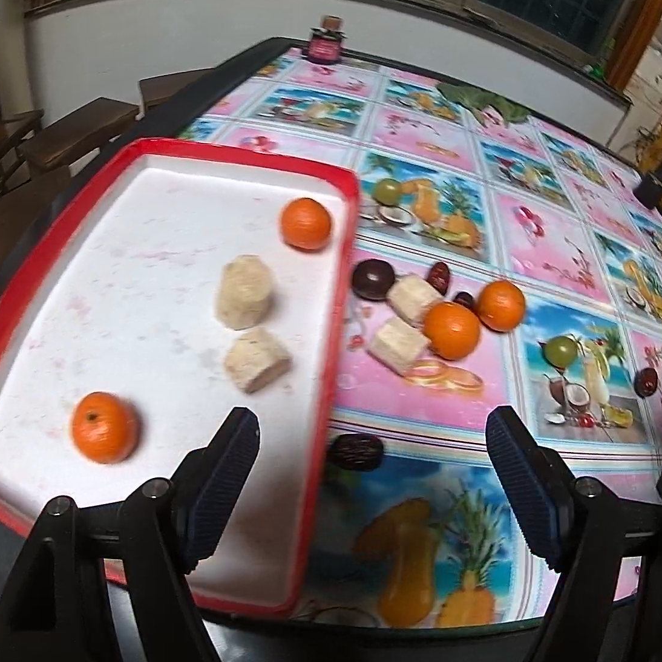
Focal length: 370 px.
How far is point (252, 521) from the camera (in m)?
0.15
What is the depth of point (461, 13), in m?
1.00
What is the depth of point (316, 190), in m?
0.30
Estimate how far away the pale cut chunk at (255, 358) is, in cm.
18.2
